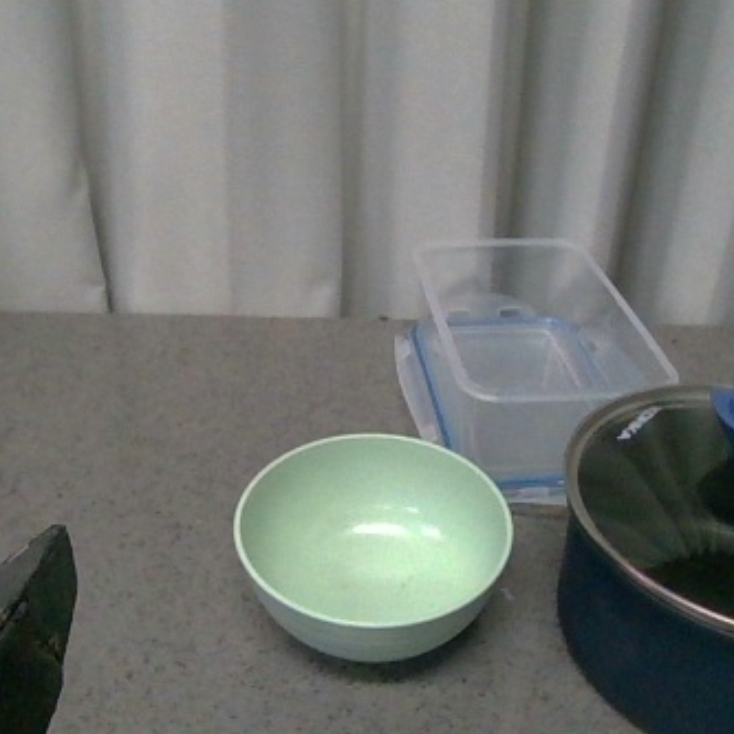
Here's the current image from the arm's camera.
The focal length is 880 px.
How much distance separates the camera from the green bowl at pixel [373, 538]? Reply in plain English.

Depth: 47.6 cm.

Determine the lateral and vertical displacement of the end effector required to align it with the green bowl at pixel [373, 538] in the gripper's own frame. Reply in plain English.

It's 0.5 cm right and 25.7 cm down.

